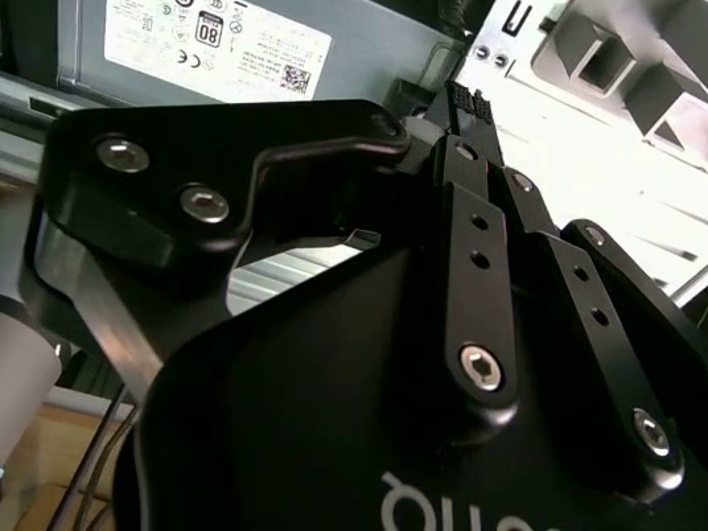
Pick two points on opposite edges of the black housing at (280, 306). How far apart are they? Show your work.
Physical size: about 12.6 cm
Opposite edges: (27, 306), (676, 306)
Size in the image = 676 - 27 = 649 px
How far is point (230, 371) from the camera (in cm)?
6.1
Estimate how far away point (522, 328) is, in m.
0.095
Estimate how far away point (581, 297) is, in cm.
9.6
